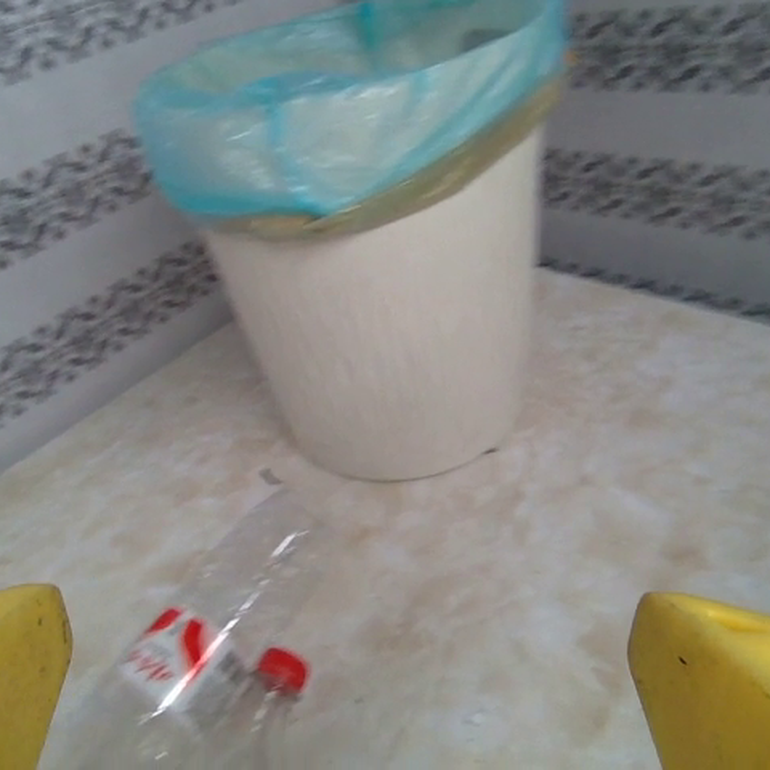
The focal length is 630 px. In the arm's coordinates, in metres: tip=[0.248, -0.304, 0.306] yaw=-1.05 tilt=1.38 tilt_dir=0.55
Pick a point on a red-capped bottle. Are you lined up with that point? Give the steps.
Red-capped bottle: pixel (201, 650)
Spot straight below the gripper: below the image
Error right in the image ≈ -0.122 m
Error up in the image ≈ 0.140 m
Image right, in the arm's axes = (cos(yaw), sin(yaw)) = (cos(-1.05), sin(-1.05)) = (0.498, -0.867)
Image up, in the arm's axes = (-sin(yaw), cos(yaw)) = (0.867, 0.498)
Move = error right × image right + error up × image up = -0.122 × (0.498, -0.867) + 0.140 × (0.867, 0.498) = (0.061, 0.175) m
Target = tip + move = (0.248, -0.304) + (0.061, 0.175) = (0.309, -0.129) m
Length of the move = √(0.061² + 0.175²) = 0.185 m
Lined up (within 0.02 m)? 0.185 ≥ 0.02, so no
